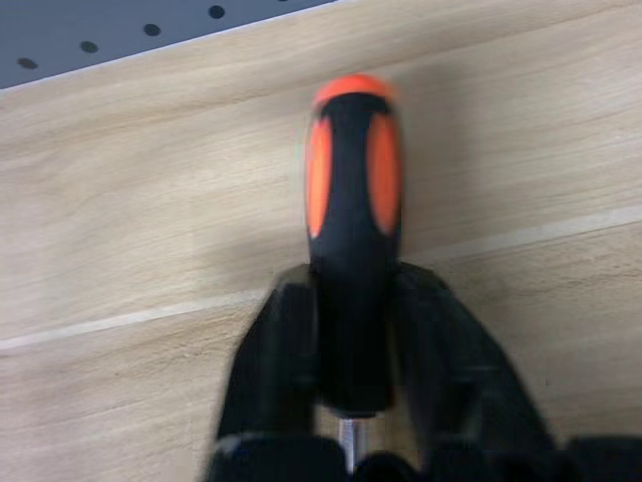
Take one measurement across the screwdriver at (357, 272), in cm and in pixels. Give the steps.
Actual span ≈ 1.9 cm
Edges: (313, 272), (391, 272)
Apparent span = 391 - 313 = 78 px
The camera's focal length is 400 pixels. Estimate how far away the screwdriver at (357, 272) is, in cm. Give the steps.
Depth = focal length × actual span / apparent span = 400 × 1.9 / 78 = 9.7 cm
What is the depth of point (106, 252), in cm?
13.1
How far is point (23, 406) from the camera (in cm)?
12.2
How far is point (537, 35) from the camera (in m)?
0.125
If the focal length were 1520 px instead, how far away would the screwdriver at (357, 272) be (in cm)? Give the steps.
Depth = focal length × actual span / apparent span = 1520 × 1.9 / 78 = 37.0 cm
